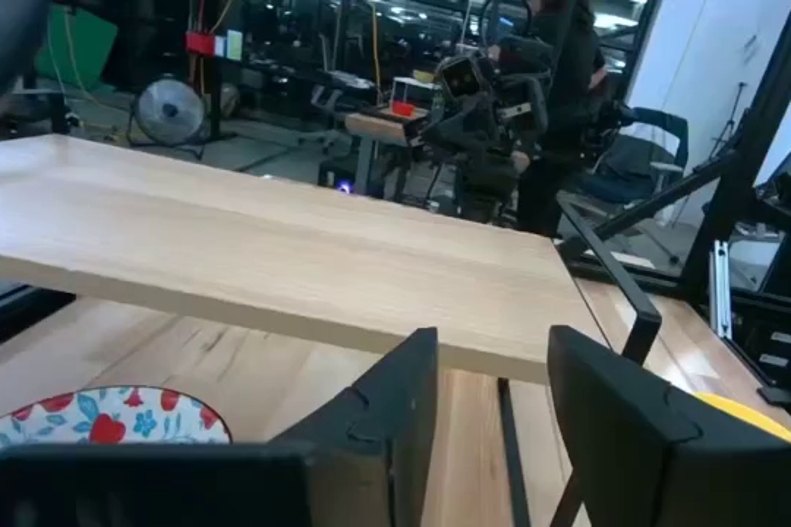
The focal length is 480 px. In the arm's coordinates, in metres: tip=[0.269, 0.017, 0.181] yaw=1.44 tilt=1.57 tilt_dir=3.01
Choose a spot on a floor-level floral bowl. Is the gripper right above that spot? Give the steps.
Floor-level floral bowl: at (117, 415)
Where the gripper would land: (458, 523)
Gap right in the picture: about -0.179 m
Gap up in the picture: about 0.124 m
Picture right, in the arm's axes = (cos(yaw), sin(yaw)) = (cos(1.44), sin(1.44)) = (0.130, 0.991)
Picture up, in the arm's axes = (-sin(yaw), cos(yaw)) = (-0.991, 0.130)
Move = gap right * picture right + gap up * picture up = -0.179 * (0.130, 0.991) + 0.124 * (-0.991, 0.130) = (-0.146, -0.161) m
Target = tip + move = (0.269, 0.017) + (-0.146, -0.161) = (0.123, -0.144) m
Distance to move = sqrt((-0.146)^2 + (-0.161)^2) = 0.217 m
Lined up (within 0.02 m)? 0.217 >= 0.02, so no
